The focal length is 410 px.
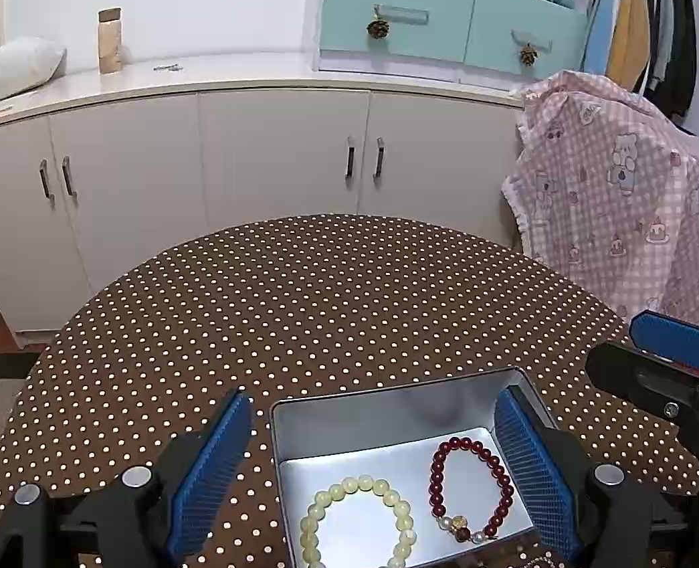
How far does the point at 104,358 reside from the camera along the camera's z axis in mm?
274

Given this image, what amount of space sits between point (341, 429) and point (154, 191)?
2.760ft

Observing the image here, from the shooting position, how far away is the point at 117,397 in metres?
0.251

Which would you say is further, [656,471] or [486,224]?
[486,224]

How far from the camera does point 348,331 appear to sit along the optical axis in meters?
0.326

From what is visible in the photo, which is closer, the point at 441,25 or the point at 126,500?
the point at 126,500

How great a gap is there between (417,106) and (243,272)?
686 mm

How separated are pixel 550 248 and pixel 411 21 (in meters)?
0.669

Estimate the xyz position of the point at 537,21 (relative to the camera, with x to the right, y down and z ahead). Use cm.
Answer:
(48.1, -69.3, 84.3)

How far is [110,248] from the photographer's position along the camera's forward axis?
92.8cm

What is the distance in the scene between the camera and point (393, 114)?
0.876 metres

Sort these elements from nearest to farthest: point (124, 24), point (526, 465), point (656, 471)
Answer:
point (526, 465) → point (656, 471) → point (124, 24)

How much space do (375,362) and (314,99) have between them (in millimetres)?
698

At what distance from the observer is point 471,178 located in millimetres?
1012

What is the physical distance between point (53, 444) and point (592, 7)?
137.1cm

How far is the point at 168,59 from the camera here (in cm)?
105.1

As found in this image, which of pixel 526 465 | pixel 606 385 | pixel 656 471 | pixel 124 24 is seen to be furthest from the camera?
pixel 124 24

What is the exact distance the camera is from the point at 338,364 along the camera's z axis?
297 mm

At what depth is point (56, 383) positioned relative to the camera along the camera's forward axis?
0.248 m

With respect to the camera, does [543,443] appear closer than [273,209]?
Yes

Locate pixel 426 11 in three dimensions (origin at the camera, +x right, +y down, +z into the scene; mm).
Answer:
(172, -644, 812)

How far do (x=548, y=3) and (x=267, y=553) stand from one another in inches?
48.18

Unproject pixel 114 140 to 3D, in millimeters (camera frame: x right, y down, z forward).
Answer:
(-524, -316, 773)
